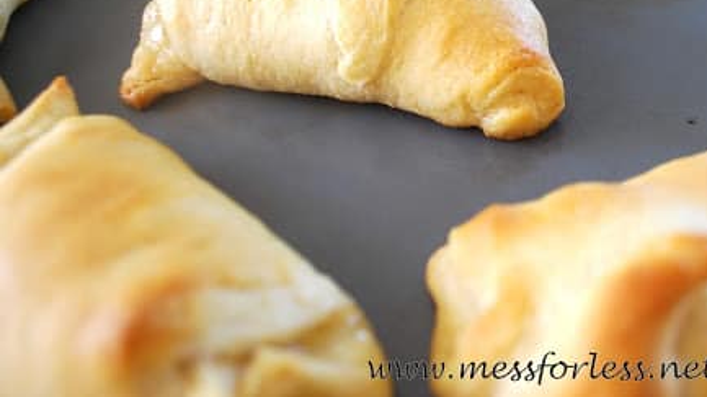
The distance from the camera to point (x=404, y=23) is 339 mm.
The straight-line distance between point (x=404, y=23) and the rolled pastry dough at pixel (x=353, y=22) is 12 mm.
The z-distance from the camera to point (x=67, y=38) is 376 mm.
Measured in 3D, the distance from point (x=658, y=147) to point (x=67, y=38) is 163 mm.
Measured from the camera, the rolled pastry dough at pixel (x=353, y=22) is 336 mm away.
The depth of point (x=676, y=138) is 337 mm.
